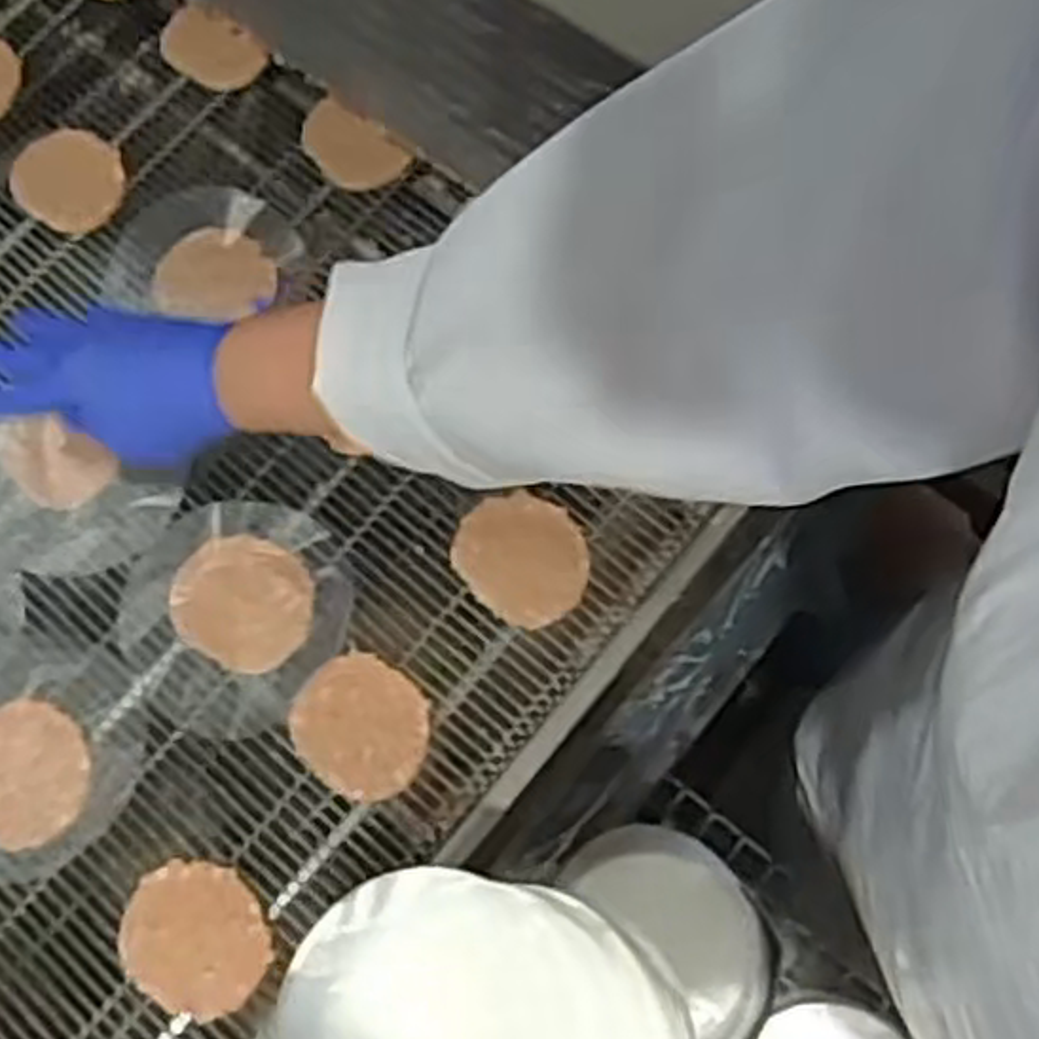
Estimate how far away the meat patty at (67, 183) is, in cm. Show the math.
Opposite edges: (8, 183), (126, 183)
True span ~ 7.0 cm
Span in the image = 126 - 8 = 118 px
Focal length ~ 1260 px
Distance = focal length * true span / span in the image = 1260 * 7.0 / 118 = 74.7 cm
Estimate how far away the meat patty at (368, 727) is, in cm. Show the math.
Opposite edges: (304, 684), (418, 774)
True span ~ 7.1 cm
Span in the image = sqrt((418 - 304)**2 + (774 - 684)**2) = 145 px
Distance = focal length * true span / span in the image = 1260 * 7.1 / 145 = 61.7 cm
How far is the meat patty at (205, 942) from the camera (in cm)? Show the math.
Opposite edges: (196, 860), (196, 1023)
True span ~ 7.7 cm
Span in the image = 1023 - 860 = 163 px
Distance = focal length * true span / span in the image = 1260 * 7.7 / 163 = 59.5 cm
